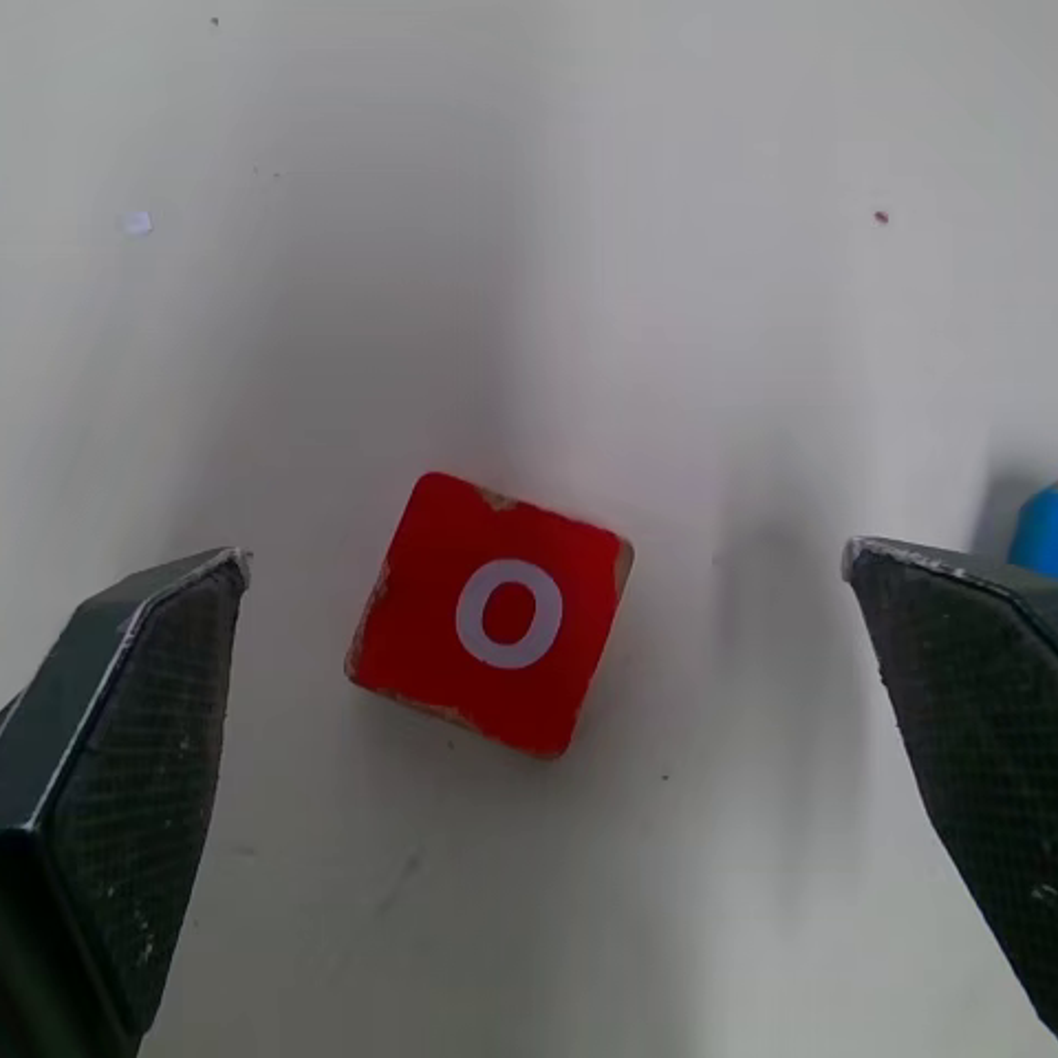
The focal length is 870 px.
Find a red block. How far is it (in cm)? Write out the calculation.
Pixel: (497, 596)
Edges: (382, 571), (600, 654)
Size in the image = √((600 − 382)² + (654 − 571)²) = 233 px
True size ≈ 3.0 cm
Distance = focal length × true size / size in the image = 870 × 3.0 / 233 = 11.2 cm
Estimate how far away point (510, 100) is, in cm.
14.6
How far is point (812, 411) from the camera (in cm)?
12.7
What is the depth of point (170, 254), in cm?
14.2
